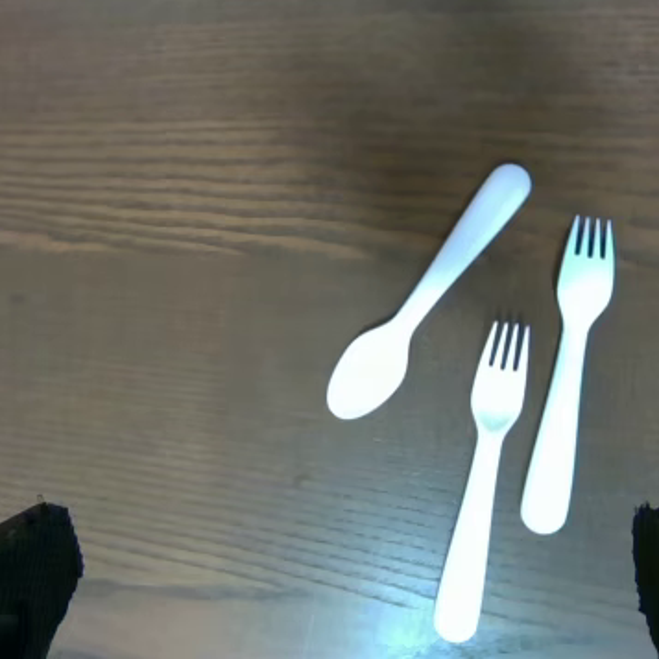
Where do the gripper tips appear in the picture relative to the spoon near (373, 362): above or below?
below

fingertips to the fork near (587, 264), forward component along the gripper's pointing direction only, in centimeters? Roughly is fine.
21 cm

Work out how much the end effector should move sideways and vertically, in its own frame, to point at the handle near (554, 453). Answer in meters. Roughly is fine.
0.10 m right; 0.11 m down

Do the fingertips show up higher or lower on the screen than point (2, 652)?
higher

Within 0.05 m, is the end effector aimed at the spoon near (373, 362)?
no

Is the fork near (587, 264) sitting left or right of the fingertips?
right

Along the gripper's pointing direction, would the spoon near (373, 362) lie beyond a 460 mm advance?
no

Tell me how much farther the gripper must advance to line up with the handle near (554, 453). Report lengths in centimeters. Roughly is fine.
17 cm

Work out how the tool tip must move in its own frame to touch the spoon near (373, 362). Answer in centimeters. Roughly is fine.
1 cm right; 8 cm down; 21 cm forward

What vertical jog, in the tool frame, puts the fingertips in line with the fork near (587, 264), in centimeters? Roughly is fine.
3 cm down

